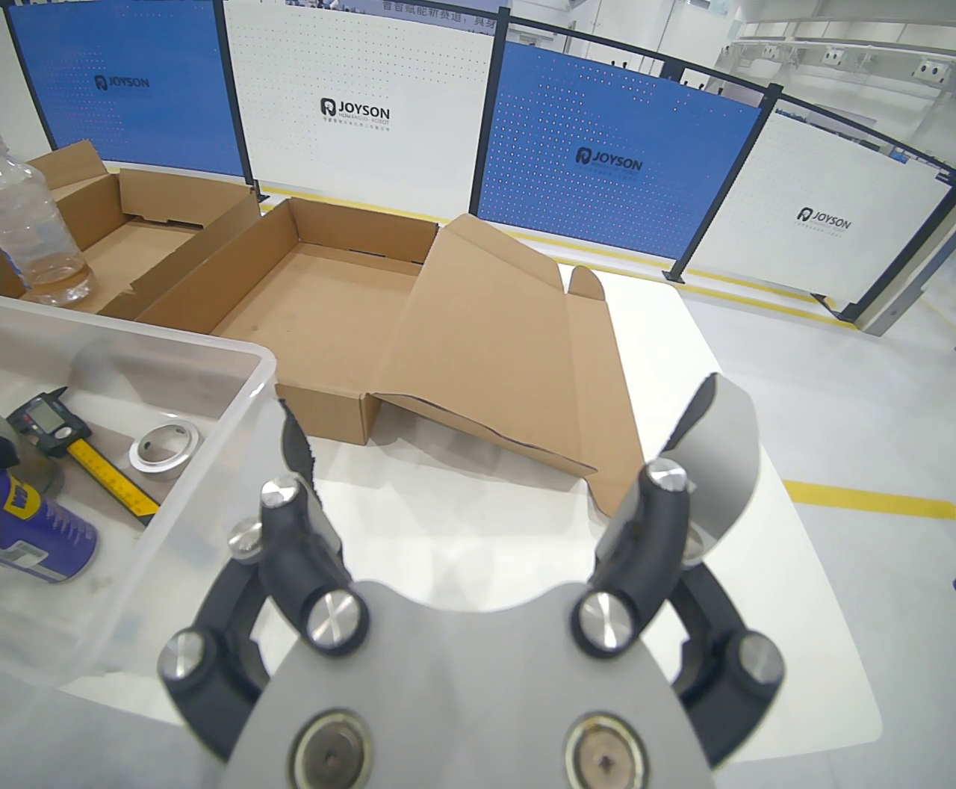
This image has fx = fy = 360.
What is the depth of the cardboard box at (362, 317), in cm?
38.4
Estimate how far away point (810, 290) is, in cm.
244.7
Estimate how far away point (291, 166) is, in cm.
225.5
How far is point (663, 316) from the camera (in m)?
0.54
